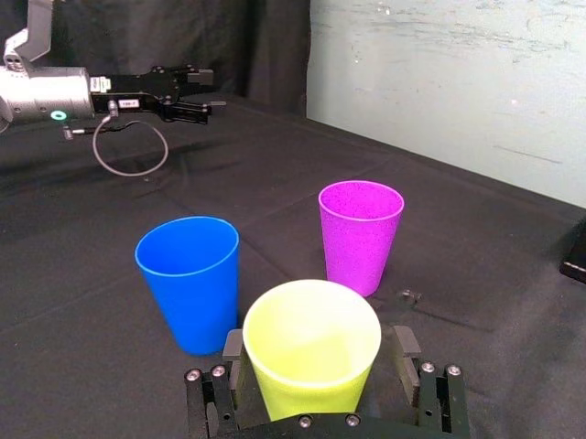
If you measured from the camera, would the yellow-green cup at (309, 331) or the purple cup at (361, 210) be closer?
yellow-green cup
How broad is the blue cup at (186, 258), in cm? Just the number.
5.4
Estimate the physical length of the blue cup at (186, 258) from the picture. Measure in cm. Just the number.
9.4
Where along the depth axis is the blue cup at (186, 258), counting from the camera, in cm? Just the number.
26.3
